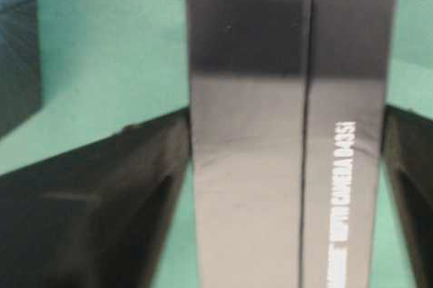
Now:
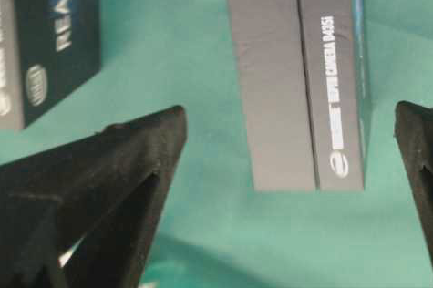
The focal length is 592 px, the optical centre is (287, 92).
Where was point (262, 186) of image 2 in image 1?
hidden
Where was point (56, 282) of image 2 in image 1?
on the gripper
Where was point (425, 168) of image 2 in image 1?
on the gripper
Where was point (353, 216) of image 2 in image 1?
hidden
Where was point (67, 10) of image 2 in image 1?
out of view
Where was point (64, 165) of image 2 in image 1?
on the gripper
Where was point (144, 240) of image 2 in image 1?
on the gripper
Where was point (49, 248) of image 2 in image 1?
on the gripper
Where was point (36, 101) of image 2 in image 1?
out of view
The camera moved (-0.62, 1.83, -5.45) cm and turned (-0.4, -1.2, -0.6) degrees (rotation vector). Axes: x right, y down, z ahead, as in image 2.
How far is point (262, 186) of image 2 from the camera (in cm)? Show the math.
Same point in image 1: hidden, so can't triangulate
Depth ≈ 27.8 cm
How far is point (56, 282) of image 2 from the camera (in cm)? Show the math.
Same point in image 1: it moves with the camera, so can't triangulate
Depth ≈ 9.5 cm
